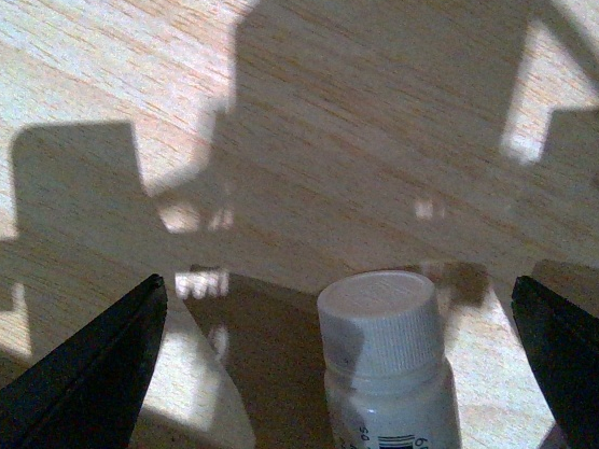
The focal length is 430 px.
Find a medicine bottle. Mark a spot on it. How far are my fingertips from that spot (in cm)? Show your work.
Where the fingertips would meet: at (336, 292), depth ≈ 10.0 cm
Medicine bottle: at (379, 324), depth ≈ 9.3 cm
Forward = object depth − fingertip depth = 9.3 − 10.0 = -0.7 cm
Right of the fingertips ≈ 0.9 cm
Down from the fingertips ≈ 0.5 cm
Total distance = √(forward² + right² + down²) = √((-0.7)² + 0.9² + 0.5²) = 1.2 cm
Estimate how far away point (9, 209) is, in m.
0.111
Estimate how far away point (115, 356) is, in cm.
7.8
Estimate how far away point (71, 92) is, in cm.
10.7
